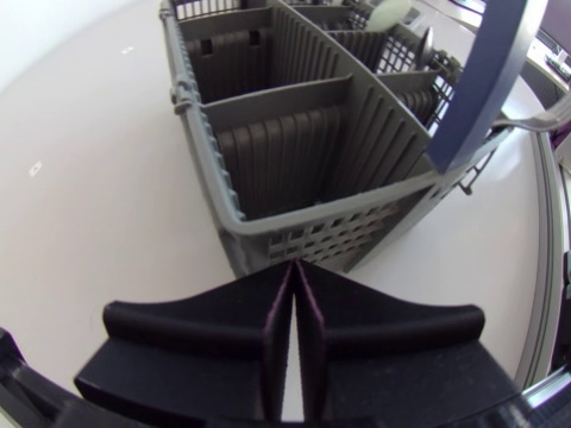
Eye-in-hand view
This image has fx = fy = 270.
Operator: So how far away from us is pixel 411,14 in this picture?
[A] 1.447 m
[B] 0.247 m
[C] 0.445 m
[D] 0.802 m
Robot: [C] 0.445 m
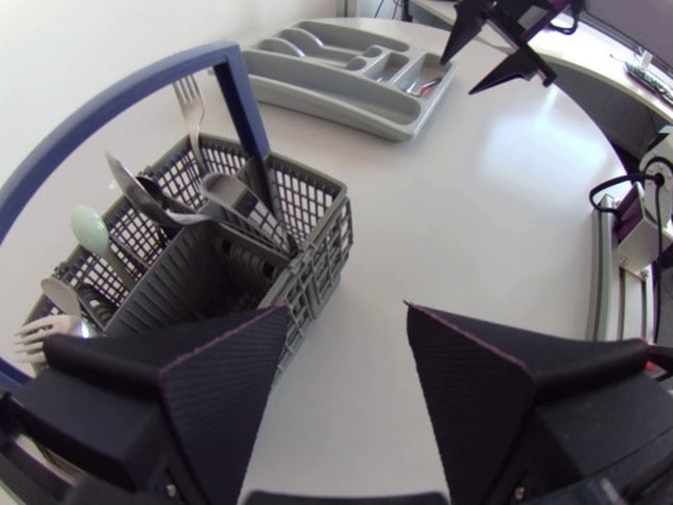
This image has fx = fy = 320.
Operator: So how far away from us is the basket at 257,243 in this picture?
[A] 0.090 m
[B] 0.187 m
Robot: [B] 0.187 m
